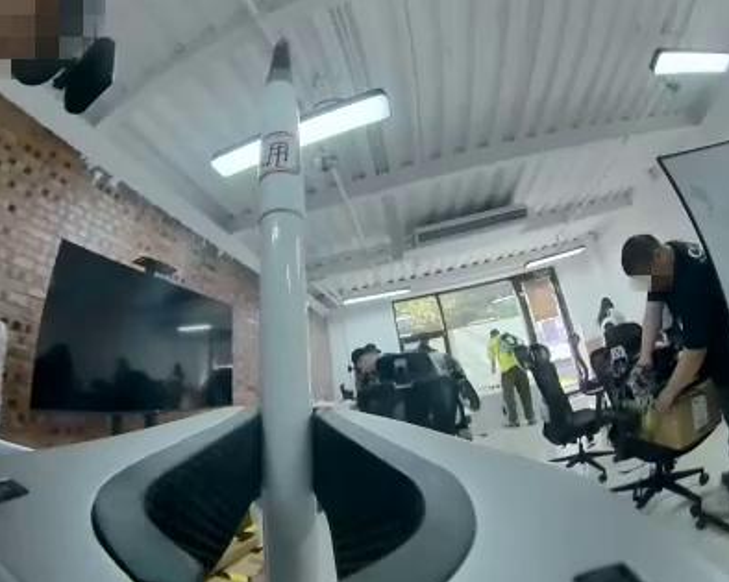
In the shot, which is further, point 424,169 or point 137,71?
point 424,169

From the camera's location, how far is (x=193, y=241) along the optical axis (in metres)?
2.409

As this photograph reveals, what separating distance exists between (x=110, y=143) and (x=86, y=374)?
6.056ft

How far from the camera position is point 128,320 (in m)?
1.132

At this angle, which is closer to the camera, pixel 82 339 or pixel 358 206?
pixel 82 339

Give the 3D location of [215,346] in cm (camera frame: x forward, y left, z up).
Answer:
(184.9, 108.4, -44.0)

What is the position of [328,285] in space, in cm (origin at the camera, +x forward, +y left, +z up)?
(616.0, 79.4, 11.9)

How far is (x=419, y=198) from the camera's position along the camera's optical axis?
3.692 metres

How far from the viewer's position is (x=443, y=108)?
7.544ft

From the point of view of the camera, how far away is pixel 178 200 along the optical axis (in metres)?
2.236

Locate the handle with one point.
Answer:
(278, 400)

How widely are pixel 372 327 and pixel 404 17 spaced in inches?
233.67

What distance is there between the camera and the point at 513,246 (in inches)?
230.04

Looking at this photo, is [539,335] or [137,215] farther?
[539,335]

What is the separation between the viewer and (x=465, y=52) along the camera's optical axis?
5.846 feet

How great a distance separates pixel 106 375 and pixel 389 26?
109.98 inches

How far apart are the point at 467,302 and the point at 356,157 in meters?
4.977

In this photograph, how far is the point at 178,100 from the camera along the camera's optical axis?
5.129 ft
